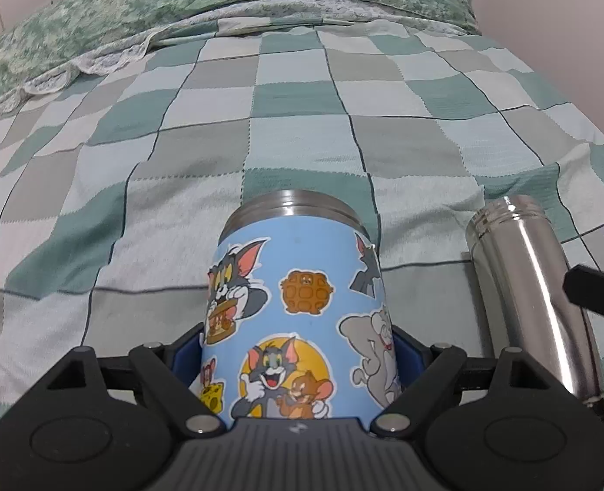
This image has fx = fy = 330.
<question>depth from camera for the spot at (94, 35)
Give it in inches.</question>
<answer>approximately 19.8 in</answer>
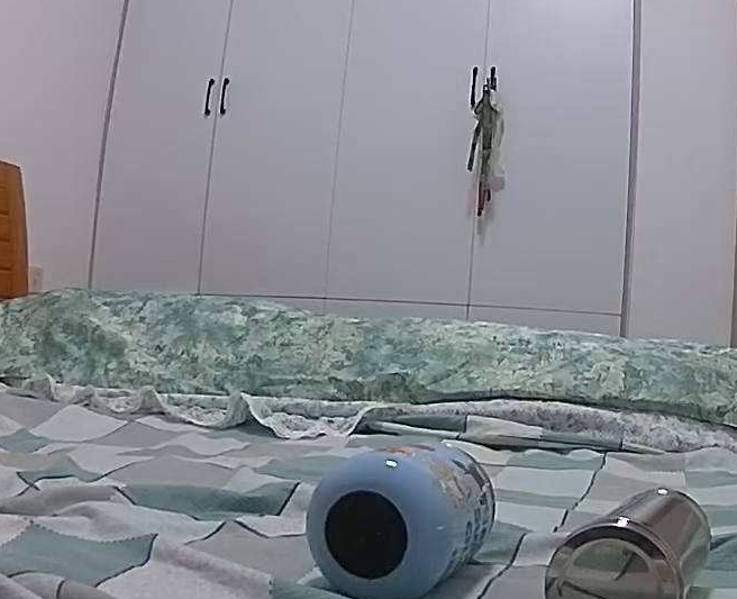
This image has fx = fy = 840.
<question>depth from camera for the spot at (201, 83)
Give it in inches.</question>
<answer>approximately 105.1 in</answer>
